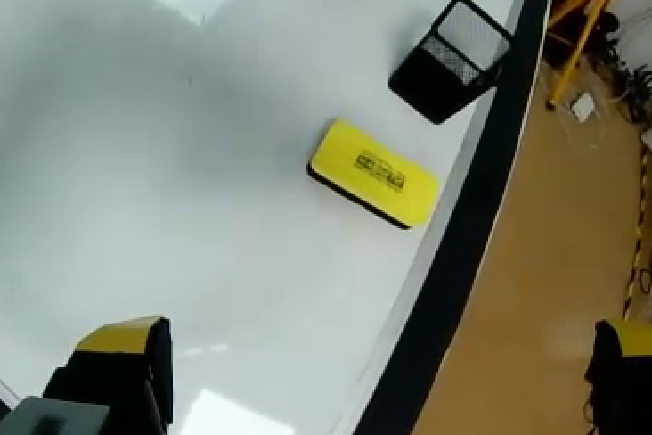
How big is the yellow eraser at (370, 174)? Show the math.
Real size ≈ 10.9 cm
Edges: (321, 145), (432, 210)
Size in pixels = sqrt((432 - 321)^2 + (210 - 145)^2) = 129 px
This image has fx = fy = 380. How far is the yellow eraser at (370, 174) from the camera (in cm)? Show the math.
Distance = focal length * real size / size in pixels = 380 * 10.9 / 129 = 32.1 cm
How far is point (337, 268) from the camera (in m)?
0.301
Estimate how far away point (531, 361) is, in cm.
125.4
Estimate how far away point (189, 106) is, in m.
0.290
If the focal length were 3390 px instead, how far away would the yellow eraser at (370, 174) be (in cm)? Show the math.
Distance = focal length * real size / size in pixels = 3390 * 10.9 / 129 = 286.4 cm
